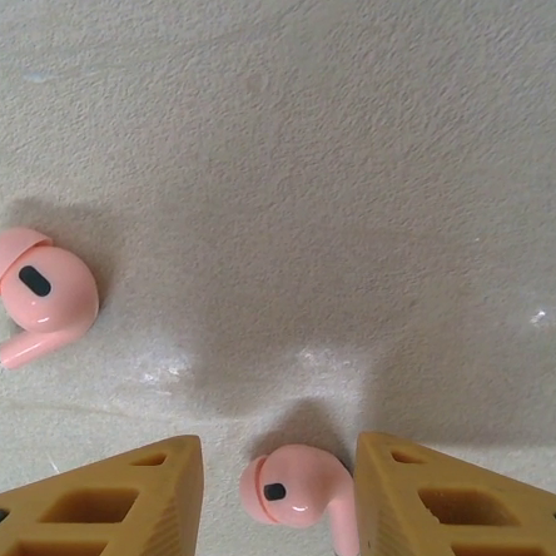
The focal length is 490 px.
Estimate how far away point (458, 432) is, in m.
0.095
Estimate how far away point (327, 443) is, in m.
0.102
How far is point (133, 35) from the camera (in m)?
0.076
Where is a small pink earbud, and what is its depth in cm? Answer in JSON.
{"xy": [46, 288], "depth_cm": 8.1}
